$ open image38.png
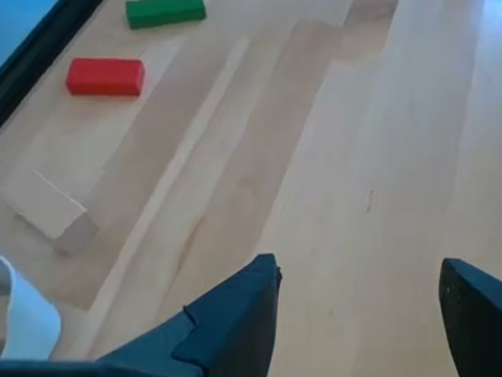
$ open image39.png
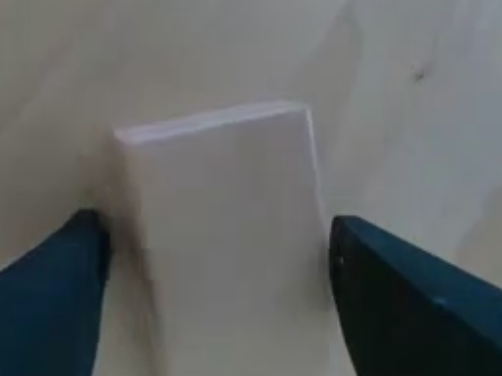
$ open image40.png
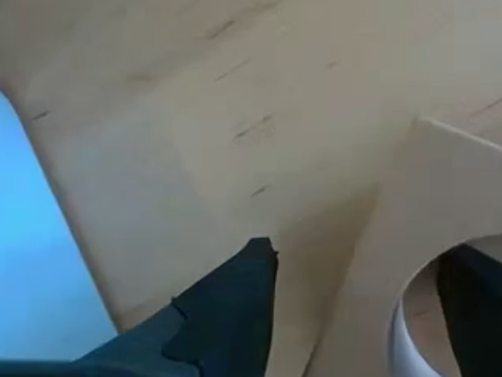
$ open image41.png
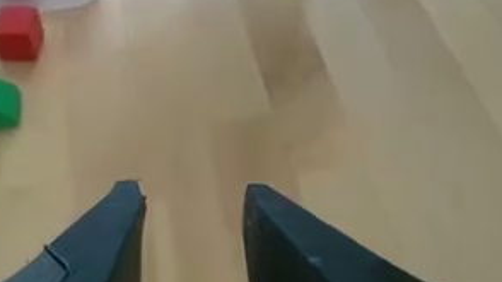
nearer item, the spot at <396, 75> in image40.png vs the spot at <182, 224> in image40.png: spot at <396, 75> in image40.png
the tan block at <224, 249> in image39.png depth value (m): 0.104
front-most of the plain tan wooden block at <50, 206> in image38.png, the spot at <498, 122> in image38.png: plain tan wooden block at <50, 206> in image38.png
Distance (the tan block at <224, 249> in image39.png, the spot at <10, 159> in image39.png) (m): 0.039
